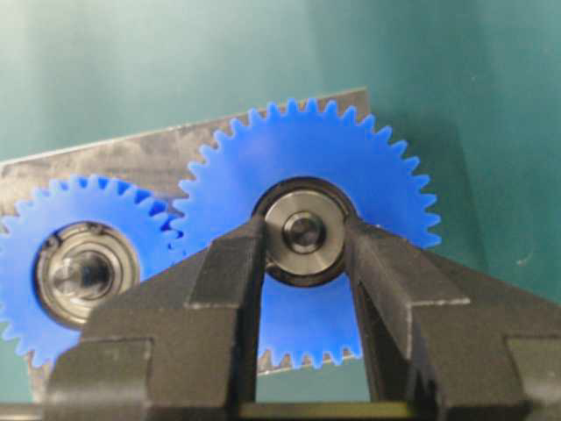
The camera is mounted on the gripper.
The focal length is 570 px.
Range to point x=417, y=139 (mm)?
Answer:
about 240mm
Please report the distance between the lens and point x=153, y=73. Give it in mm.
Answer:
about 245mm
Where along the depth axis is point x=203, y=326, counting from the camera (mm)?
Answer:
about 85mm
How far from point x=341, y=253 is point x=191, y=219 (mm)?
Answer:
about 48mm
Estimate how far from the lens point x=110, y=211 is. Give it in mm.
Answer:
about 179mm
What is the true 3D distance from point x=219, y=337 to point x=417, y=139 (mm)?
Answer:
about 175mm
